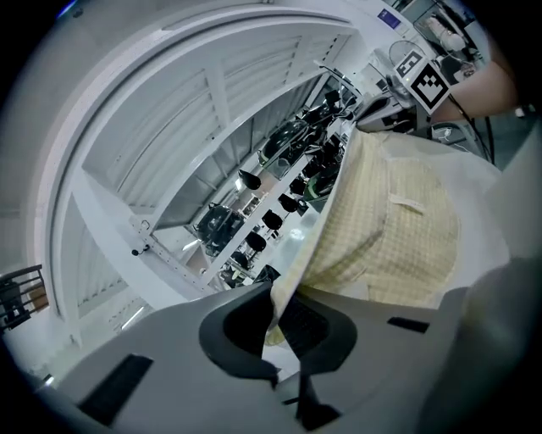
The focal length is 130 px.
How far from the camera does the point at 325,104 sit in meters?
0.76

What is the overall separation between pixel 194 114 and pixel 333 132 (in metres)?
1.75

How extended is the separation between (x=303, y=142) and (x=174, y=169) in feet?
6.93

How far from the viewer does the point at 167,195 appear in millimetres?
559

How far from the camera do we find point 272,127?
116.0 centimetres

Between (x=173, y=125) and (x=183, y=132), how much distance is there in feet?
0.75

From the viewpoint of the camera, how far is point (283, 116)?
1.12 meters

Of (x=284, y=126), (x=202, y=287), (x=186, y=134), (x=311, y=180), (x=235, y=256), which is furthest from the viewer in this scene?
(x=186, y=134)

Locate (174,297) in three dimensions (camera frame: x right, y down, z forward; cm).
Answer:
(-47.0, 38.3, 48.0)

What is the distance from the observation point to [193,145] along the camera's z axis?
1729 millimetres

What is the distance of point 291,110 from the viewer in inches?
45.53

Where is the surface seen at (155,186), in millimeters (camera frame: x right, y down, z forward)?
(-1809, -503, 1587)

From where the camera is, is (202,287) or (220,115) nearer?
(202,287)

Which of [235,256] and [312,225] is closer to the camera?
[312,225]

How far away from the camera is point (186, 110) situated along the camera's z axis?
1131 millimetres

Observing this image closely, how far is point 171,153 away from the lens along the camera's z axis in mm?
1454

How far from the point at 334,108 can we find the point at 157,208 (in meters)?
1.37

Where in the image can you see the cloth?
[389, 238]
